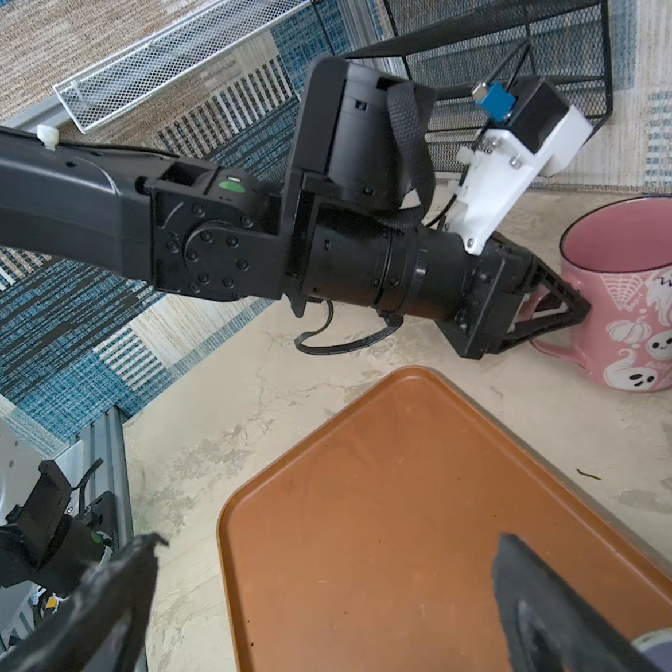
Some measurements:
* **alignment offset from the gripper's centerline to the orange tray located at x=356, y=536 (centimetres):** right: 3, down: 20
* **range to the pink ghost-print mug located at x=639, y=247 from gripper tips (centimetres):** 33
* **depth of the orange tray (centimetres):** 33
